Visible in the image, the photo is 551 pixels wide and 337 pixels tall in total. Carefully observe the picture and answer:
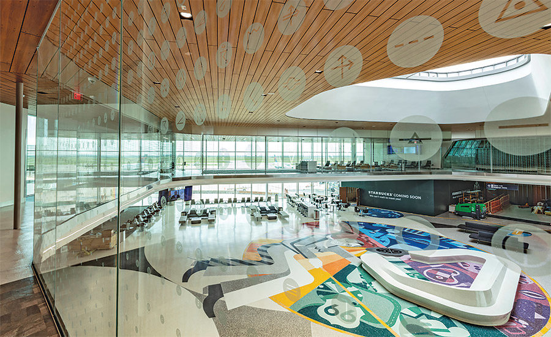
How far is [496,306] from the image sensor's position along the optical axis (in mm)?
4359

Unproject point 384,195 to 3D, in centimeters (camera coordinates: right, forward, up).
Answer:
(709, 1441, -173)

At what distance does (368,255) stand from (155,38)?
7.21 metres

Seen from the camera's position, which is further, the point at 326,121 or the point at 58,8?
the point at 326,121

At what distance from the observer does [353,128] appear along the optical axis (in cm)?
1283

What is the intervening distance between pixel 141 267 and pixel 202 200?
1270cm

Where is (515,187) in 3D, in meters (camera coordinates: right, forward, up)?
(8.65, 8.02, -0.67)

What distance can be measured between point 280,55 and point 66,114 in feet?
9.30

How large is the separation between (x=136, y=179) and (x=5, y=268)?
266 centimetres

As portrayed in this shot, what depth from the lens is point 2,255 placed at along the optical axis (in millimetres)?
3721

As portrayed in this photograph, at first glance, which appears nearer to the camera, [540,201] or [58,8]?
[58,8]

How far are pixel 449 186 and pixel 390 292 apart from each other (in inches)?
410

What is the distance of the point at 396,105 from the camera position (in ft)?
32.8

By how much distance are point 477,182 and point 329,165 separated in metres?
7.18

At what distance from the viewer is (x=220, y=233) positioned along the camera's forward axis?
9.20 meters

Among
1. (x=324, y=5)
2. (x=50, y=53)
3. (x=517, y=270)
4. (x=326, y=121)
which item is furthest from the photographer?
(x=326, y=121)

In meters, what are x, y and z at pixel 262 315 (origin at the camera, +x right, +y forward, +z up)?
(-0.24, 4.26, -2.82)

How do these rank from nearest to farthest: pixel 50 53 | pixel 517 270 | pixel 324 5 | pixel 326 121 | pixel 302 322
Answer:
pixel 324 5
pixel 50 53
pixel 302 322
pixel 517 270
pixel 326 121

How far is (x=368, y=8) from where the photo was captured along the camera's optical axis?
233cm

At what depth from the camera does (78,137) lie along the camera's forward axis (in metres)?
2.14

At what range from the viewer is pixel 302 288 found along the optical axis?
17.3 ft

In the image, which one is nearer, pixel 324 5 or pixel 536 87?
pixel 324 5

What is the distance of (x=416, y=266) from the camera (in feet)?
21.2
